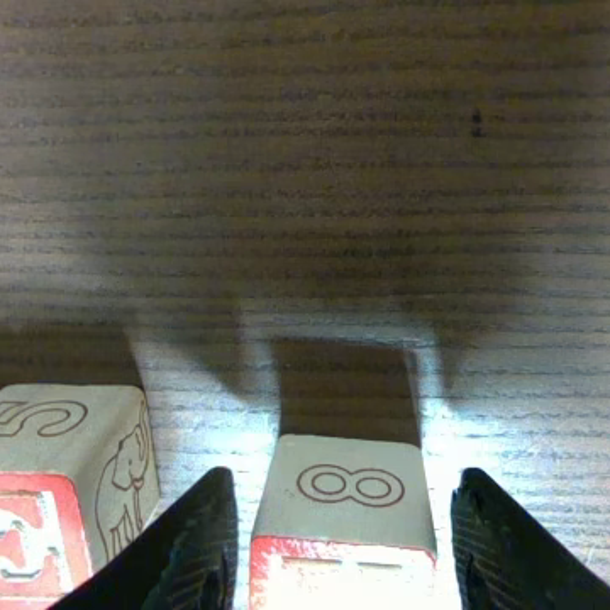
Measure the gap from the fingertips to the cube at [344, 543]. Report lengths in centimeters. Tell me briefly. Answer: Distance from the claw tips to the cube at [344, 543] is estimated at 0.9cm.
